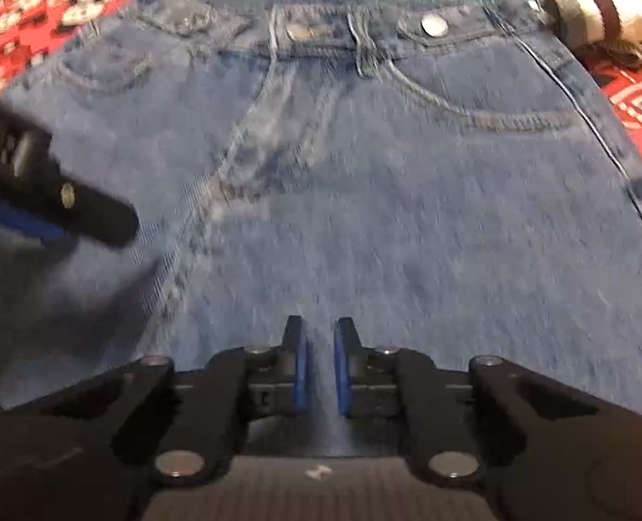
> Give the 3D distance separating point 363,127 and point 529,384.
Approx. 0.182 meters.
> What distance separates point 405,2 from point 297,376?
Approx. 0.297 meters.
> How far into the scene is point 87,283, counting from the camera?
Approx. 0.201 meters.
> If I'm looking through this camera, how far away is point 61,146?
Approx. 0.249 meters.
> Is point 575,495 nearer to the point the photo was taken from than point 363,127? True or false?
True.
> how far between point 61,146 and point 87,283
Approx. 0.105 meters.
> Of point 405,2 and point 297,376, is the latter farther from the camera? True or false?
False.
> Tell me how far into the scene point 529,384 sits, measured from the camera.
Approx. 0.077 meters.
